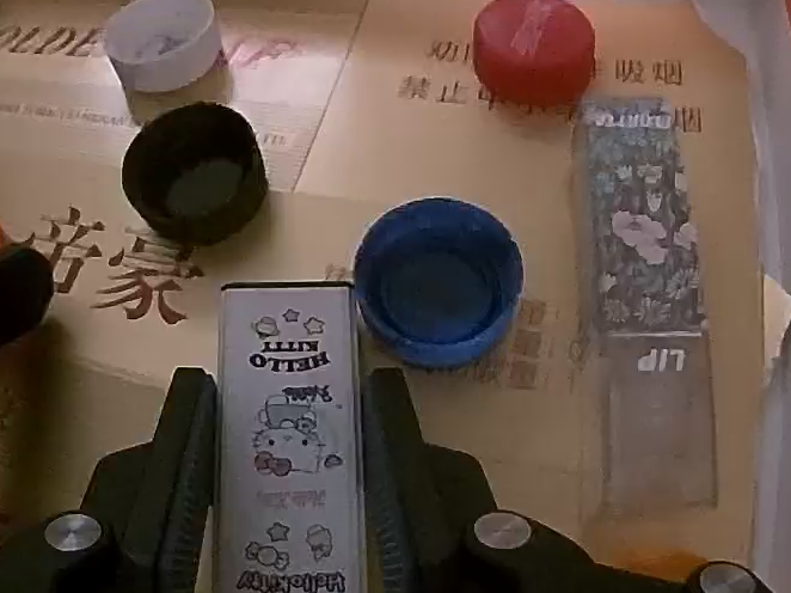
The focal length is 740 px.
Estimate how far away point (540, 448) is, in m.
0.119
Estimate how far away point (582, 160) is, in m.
0.135
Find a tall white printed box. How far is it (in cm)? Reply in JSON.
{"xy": [290, 521], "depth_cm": 11.0}
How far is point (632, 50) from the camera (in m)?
0.167
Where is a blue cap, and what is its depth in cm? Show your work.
Pixel: (436, 268)
Edge pixels: (438, 197), (438, 367)
Size in the image = 367 - 197 = 170 px
True size ≈ 3.1 cm
Depth = focal length · true size / size in the image = 740 · 3.1 / 170 = 13.5 cm
